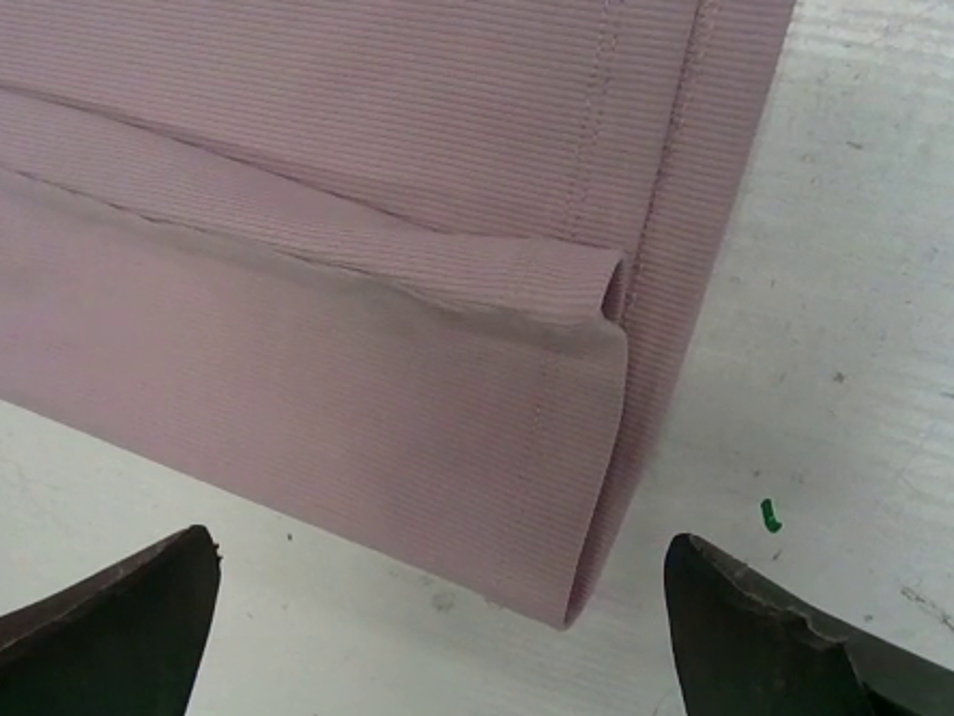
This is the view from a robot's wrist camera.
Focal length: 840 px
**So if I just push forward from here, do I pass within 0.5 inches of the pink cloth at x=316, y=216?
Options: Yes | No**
No

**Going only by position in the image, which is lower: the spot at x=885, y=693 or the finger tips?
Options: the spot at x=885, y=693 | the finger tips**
the spot at x=885, y=693

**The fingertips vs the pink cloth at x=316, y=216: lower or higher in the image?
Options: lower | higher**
lower

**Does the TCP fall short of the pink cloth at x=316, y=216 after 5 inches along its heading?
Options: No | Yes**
No

